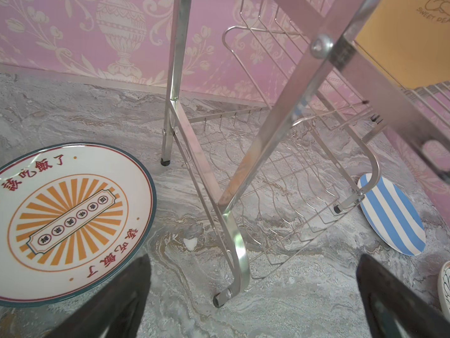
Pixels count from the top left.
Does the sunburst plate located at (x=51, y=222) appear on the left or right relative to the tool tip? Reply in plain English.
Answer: With the gripper as reference, the sunburst plate located at (x=51, y=222) sits to the left.
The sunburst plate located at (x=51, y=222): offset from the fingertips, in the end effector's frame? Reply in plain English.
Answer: Measured from the fingertips in the gripper's frame, the sunburst plate located at (x=51, y=222) lies 26.3 cm to the left, 11.9 cm down and 14.1 cm forward.
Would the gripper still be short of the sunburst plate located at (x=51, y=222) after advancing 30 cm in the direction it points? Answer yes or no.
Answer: no
